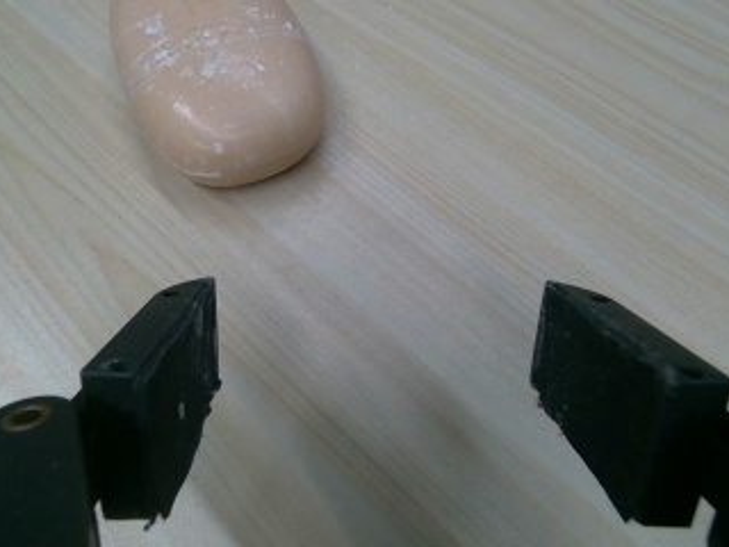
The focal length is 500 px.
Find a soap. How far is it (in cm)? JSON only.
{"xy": [215, 55], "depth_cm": 14.1}
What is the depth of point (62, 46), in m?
0.178
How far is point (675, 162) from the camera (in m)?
0.161
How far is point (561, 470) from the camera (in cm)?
12.6
